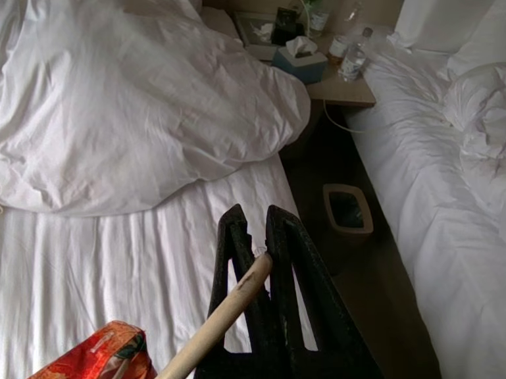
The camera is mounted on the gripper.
Suppose a robot drags the small bin at (349, 231) a little to the left. Relative to the image, is that away from the centre or toward the centre?
(A) away from the centre
(B) toward the centre
-> B
Trimming one side off the image so that the small bin at (349, 231) is cut out, which side goes, the left or right?
(A) left
(B) right
-> B
